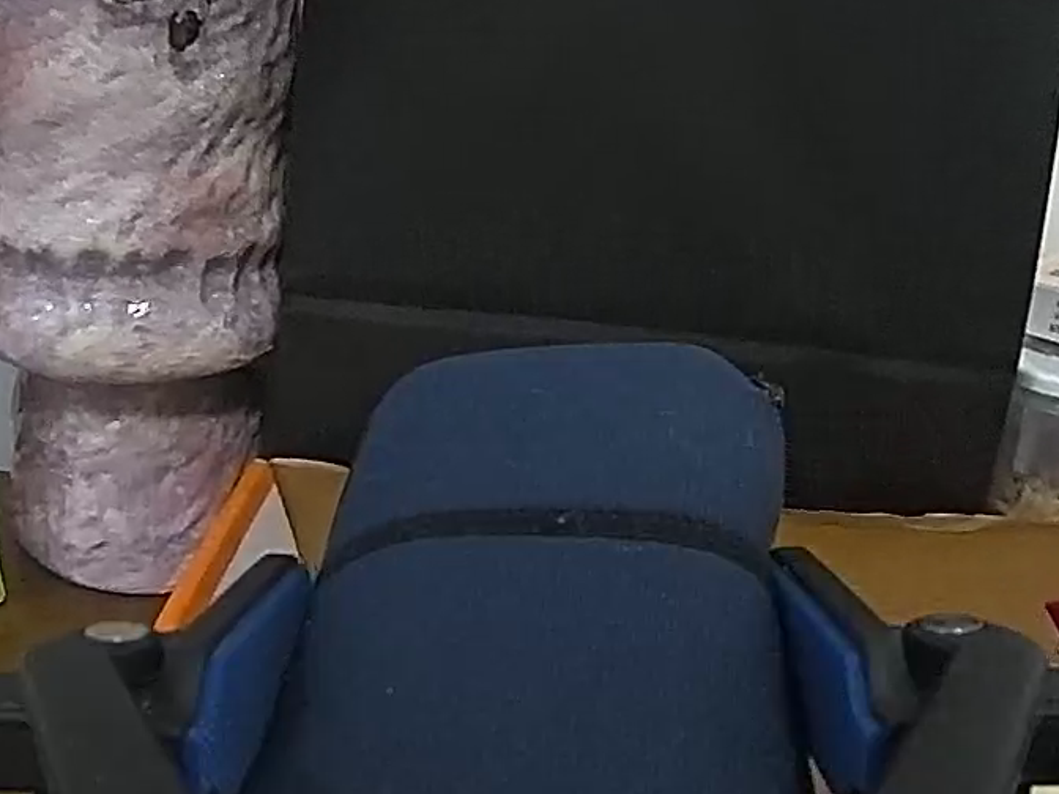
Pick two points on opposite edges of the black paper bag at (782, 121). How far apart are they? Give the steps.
True span ≈ 24.8 cm
Opposite edges: (296, 73), (1053, 149)
Span in the image = √((1053 − 296)² + (149 − 73)²) = 761 px
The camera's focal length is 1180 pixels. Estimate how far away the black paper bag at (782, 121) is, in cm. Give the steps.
Distance from the camera = focal length × true span / span in the image = 1180 × 24.8 / 761 = 38.5 cm
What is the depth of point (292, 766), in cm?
11.6
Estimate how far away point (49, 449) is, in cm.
41.1
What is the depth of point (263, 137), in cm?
39.6
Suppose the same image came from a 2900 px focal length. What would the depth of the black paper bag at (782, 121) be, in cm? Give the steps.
Distance from the camera = focal length × true span / span in the image = 2900 × 24.8 / 761 = 94.5 cm
